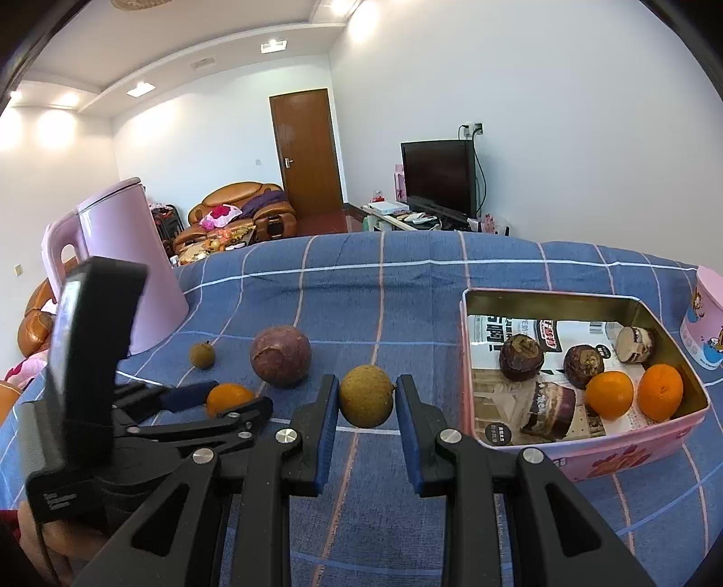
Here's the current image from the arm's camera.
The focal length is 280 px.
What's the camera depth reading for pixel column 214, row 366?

24 centimeters

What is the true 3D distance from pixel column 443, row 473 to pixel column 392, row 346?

18 centimeters

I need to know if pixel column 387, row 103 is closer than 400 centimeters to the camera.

Yes

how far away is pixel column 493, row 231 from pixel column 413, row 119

125 centimeters

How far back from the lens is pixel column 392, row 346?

25 centimeters

